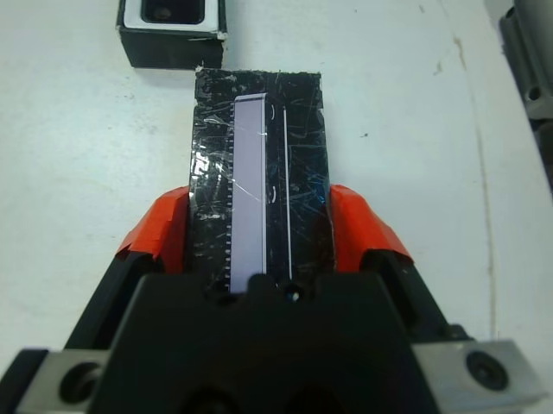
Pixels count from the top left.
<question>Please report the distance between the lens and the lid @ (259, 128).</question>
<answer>Roughly 4 inches.</answer>
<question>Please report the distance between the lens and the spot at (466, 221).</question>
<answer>Roughly 5 inches.</answer>
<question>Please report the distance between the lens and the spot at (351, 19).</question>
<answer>Roughly 6 inches.</answer>
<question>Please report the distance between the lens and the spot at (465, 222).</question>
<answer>Roughly 5 inches.</answer>
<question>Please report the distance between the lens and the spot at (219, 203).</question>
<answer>Roughly 4 inches.</answer>
